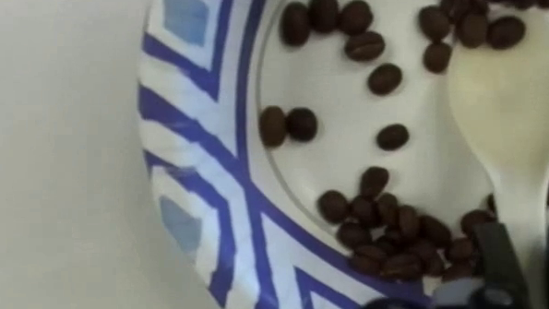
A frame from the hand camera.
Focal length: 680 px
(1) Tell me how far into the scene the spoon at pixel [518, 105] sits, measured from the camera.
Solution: 18.1 cm
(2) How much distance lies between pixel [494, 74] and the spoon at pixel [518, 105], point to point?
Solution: 1.1 cm
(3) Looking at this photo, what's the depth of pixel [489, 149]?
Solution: 17.8 cm
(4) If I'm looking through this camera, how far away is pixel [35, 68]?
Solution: 19.3 cm
